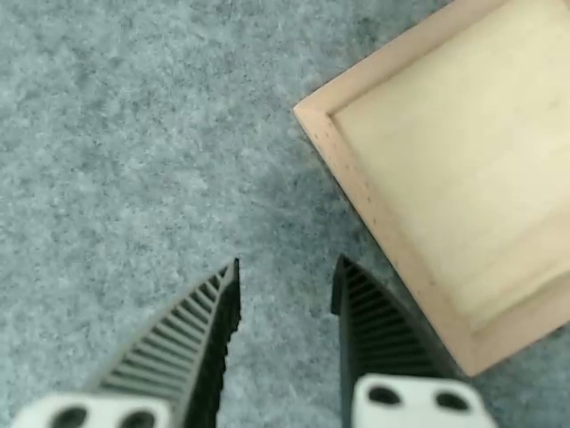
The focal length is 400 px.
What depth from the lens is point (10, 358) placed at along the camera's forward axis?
0.171 metres

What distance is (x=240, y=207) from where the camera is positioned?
165 mm

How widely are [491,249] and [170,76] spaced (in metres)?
0.147

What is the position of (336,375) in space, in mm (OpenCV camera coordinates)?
(20, 62, 156)

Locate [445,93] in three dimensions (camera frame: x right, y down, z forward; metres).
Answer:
(0.063, -0.047, 0.156)

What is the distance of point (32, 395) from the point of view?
0.169 m

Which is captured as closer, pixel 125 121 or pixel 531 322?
pixel 531 322

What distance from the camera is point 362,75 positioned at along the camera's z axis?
15.7cm

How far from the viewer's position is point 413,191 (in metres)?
0.156

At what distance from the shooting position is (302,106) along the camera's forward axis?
0.517 feet

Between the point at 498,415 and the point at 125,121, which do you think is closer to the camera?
the point at 498,415

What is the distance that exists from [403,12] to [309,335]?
135mm

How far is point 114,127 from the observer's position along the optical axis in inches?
6.77

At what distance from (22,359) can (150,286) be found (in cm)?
6.4

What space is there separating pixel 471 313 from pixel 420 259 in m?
0.027

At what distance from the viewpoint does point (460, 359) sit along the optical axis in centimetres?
14.8

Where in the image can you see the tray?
(445, 178)

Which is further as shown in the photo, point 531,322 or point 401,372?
point 531,322
